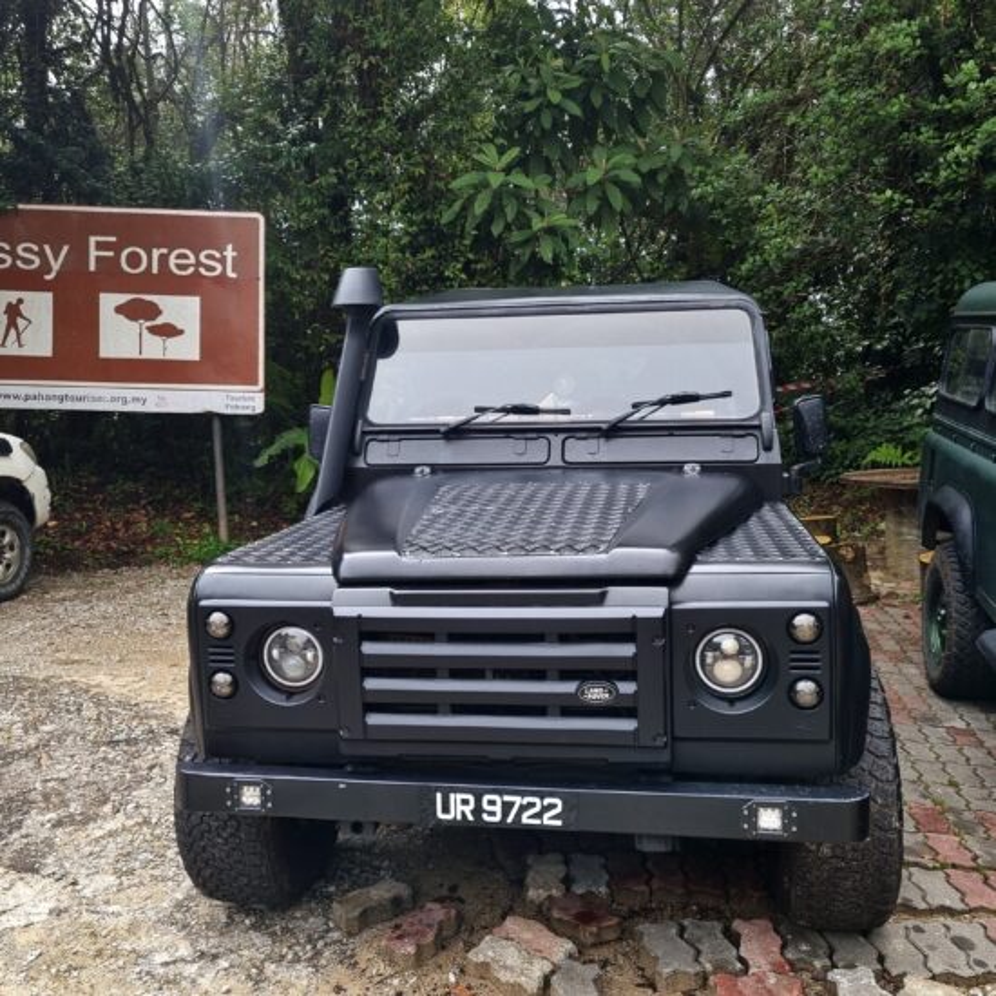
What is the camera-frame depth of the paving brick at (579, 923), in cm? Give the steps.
Edges: (545, 912), (622, 927)
Real size across the view ≈ 22.9 cm
Size in pixels = √((622 − 545)² + (927 − 912)²) = 78 px
Focal length ≈ 1110 px
Depth = focal length × real size ÷ size in pixels = 1110 × 22.9 ÷ 78 = 325.9 cm
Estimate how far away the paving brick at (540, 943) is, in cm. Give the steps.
Edges: (503, 921), (574, 957)
Real size across the view ≈ 22.6 cm
Size in pixels = √((574 − 503)² + (957 − 921)²) = 80 px
Depth = focal length × real size ÷ size in pixels = 1110 × 22.6 ÷ 80 = 313.6 cm
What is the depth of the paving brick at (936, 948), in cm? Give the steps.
Edges: (913, 943), (973, 943)
Real size across the view ≈ 17.2 cm
Size in pixels = 973 − 913 = 60 px
Depth = focal length × real size ÷ size in pixels = 1110 × 17.2 ÷ 60 = 318.2 cm
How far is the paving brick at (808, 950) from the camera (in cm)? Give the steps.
Edges: (779, 931), (830, 955)
Real size across the view ≈ 15.8 cm
Size in pixels = √((830 − 779)² + (955 − 931)²) = 56 px
Depth = focal length × real size ÷ size in pixels = 1110 × 15.8 ÷ 56 = 313.2 cm
